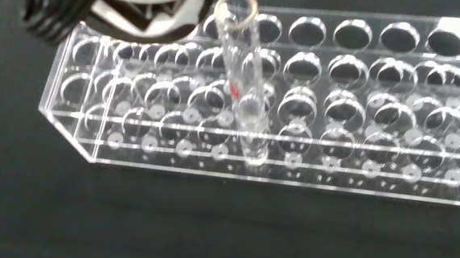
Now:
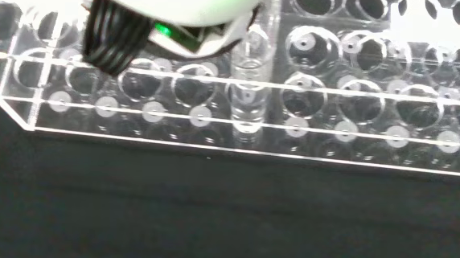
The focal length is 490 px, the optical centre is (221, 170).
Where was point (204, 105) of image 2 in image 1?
[222, 145]
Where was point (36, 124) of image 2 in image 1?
[97, 156]
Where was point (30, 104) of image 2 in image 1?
[93, 144]
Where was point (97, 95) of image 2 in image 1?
[143, 137]
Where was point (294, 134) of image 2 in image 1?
[291, 167]
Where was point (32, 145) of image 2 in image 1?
[94, 172]
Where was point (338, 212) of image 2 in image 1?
[322, 228]
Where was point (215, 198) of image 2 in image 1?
[229, 215]
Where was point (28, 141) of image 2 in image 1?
[91, 169]
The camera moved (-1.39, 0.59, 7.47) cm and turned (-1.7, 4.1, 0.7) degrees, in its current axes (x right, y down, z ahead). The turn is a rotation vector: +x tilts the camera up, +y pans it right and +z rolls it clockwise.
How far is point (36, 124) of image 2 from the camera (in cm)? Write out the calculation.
Same point in image 1: (97, 156)
Lens distortion: small
Without the rotation = (97, 156) rotated by (1.7, -4.1, -0.7) degrees = (58, 143)
Shift in x = 58 − 36 = 22 px
Pixels from centre = 58 − 221 = -163 px
Depth = (focal length × move right − pixels from centre × move ahead) ÷ shift = (490 × (-1.39) − (-163) × 7.47) ÷ 22 = (-681.1 − (-1217.61)) ÷ 22 = 536.51 ÷ 22 = 24.4 cm
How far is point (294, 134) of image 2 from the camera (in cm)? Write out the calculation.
Same point in image 1: (291, 167)
Lens distortion: small
Without the rotation = (291, 167) rotated by (1.7, -4.1, -0.7) degrees = (255, 152)
Shift in x = 255 − 294 = -39 px
Pixels from centre = 255 − 221 = 34 px
Depth = (focal length × move right − pixels from centre × move ahead) ÷ shift = (490 × (-1.39) − 34 × 7.47) ÷ (-39) = (-681.1 − 253.98) ÷ (-39) = -935.08 ÷ (-39) = 24.0 cm
